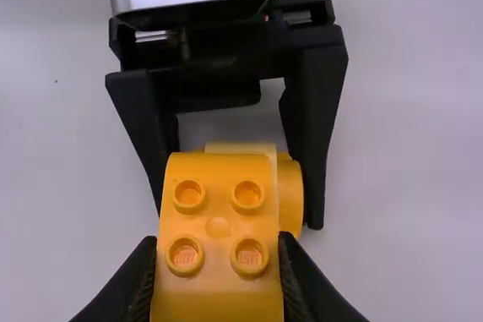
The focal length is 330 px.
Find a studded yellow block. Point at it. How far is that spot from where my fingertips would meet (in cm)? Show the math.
Where the fingertips would meet: pixel (216, 254), depth ~ 9.5 cm
Studded yellow block: pixel (228, 194), depth ~ 9.4 cm
Forward = object depth - fingertip depth = 9.4 - 9.5 = -0.1 cm
Right of the fingertips ~ 0.3 cm
Down from the fingertips ~ -1.7 cm
Total distance = sqrt(forward**2 + right**2 + down**2) = sqrt((-0.1)**2 + 0.3**2 + (-1.7)**2) = 1.7 cm
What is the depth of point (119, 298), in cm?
6.2
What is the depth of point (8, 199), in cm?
18.1
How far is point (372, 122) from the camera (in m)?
0.201
